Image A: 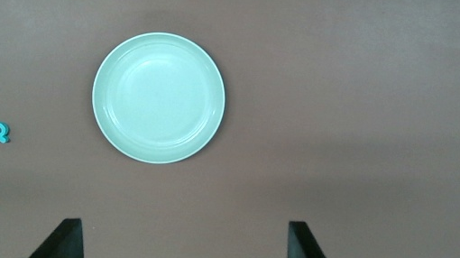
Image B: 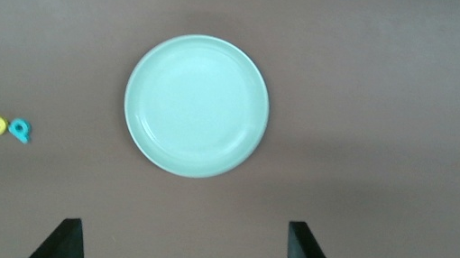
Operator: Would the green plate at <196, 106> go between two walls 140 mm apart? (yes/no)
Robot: No.
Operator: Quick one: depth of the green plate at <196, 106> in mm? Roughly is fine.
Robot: 505
